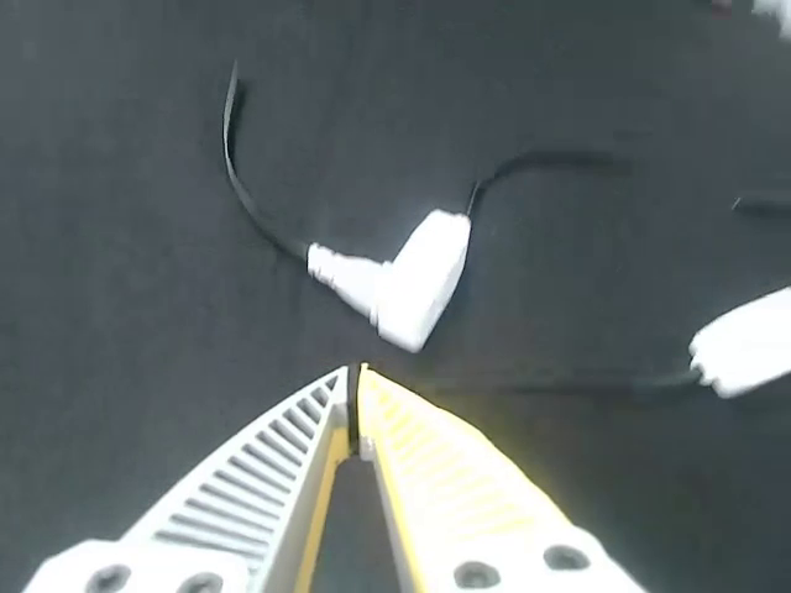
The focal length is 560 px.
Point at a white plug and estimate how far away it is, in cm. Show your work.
Location: (739, 351)
Edge pixels: (733, 310), (765, 381)
Size in pixels = √((765 − 733)² + (381 − 310)²) = 78 px
Physical size ≈ 3.2 cm
Depth = focal length × physical size ÷ size in pixels = 560 × 3.2 ÷ 78 = 23.0 cm
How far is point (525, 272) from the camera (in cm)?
26.4
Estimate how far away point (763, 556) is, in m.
0.218
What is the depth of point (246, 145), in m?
0.278
